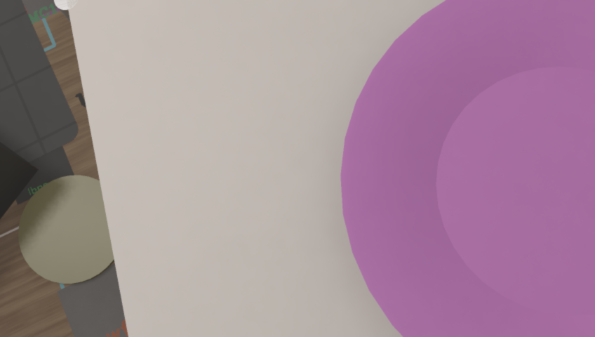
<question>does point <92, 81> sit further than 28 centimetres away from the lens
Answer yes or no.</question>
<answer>yes</answer>
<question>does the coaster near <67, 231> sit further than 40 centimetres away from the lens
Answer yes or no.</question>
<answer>yes</answer>
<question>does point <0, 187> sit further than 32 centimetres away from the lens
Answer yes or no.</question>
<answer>yes</answer>
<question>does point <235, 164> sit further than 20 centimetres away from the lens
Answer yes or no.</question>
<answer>yes</answer>
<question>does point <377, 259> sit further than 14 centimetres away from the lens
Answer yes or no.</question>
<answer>yes</answer>
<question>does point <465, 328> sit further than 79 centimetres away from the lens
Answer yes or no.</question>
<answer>no</answer>
